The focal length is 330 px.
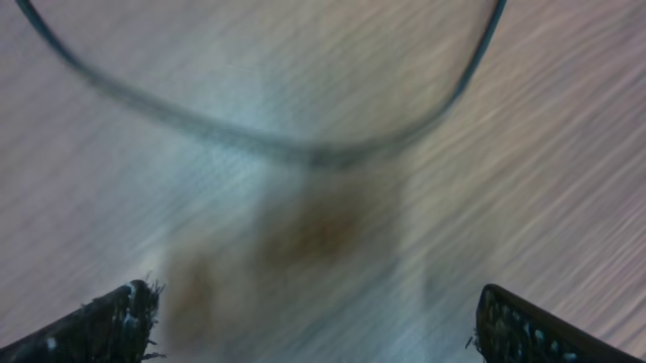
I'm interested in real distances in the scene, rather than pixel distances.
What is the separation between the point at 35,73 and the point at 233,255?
11.5cm

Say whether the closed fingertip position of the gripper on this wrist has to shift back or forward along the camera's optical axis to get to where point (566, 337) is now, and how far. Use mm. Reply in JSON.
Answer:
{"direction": "back", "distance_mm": 30}

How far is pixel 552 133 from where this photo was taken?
162 mm

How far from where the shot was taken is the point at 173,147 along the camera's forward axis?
5.64 inches

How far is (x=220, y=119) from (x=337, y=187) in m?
0.06

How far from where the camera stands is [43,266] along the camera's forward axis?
136mm

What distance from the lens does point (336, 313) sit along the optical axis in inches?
5.83

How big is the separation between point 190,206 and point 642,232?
223 millimetres

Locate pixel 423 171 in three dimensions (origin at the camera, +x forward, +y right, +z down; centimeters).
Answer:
(15.5, 4.9, -0.4)

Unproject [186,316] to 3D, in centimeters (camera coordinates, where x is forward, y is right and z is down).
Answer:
(14.1, -5.8, 5.9)

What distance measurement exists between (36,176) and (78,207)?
2.1 cm

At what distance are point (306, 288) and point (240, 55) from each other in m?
0.11

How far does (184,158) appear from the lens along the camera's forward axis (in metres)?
0.14

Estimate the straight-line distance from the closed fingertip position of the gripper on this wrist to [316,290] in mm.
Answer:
55

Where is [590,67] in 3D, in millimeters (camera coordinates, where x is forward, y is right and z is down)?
(166, 139, -58)

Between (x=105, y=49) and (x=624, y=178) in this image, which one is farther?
(x=624, y=178)

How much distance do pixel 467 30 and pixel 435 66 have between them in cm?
2.5

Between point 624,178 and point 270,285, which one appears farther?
point 624,178

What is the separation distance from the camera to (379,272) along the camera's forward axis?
0.15 metres

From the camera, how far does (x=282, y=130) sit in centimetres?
14.8

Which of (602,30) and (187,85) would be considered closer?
(187,85)

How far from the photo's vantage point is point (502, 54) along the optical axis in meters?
0.16

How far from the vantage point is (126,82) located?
0.14 m

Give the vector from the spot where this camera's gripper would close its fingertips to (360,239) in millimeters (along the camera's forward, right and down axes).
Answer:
(56, 19, -8)

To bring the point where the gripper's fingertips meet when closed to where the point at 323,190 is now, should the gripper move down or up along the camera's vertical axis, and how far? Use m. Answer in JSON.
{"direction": "up", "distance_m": 0.030}
